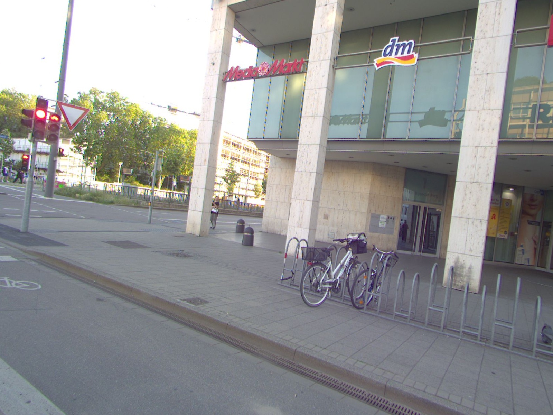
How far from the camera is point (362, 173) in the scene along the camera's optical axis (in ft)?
55.2

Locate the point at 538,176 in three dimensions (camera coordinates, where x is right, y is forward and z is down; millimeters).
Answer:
(11243, 14081, -1286)

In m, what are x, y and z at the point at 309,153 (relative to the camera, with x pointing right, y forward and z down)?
(1.14, 11.46, -1.76)

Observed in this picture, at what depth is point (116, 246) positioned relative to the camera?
962cm

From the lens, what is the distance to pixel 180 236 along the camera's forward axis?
13.6 m

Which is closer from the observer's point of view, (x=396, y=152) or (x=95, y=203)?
(x=396, y=152)

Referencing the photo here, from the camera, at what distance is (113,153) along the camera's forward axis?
78.2 metres

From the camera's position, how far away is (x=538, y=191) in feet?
57.4

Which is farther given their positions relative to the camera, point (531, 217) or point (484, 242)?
point (531, 217)

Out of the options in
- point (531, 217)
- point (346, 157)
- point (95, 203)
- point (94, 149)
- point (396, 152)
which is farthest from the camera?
point (94, 149)

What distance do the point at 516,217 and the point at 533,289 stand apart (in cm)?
1109

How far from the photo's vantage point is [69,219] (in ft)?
48.7

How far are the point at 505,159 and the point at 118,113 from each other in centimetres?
8208

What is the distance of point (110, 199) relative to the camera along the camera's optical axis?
2775 cm

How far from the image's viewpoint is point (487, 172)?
332 inches

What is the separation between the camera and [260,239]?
15.7 meters

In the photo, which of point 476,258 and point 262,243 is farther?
point 262,243

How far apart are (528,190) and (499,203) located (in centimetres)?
186

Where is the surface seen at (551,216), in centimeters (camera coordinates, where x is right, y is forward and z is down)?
(1445, 1717, 44)

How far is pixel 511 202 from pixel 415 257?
643 centimetres

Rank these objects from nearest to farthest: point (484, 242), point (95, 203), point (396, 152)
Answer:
point (484, 242) < point (396, 152) < point (95, 203)

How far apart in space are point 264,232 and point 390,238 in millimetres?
6903

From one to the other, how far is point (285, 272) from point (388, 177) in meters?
10.0
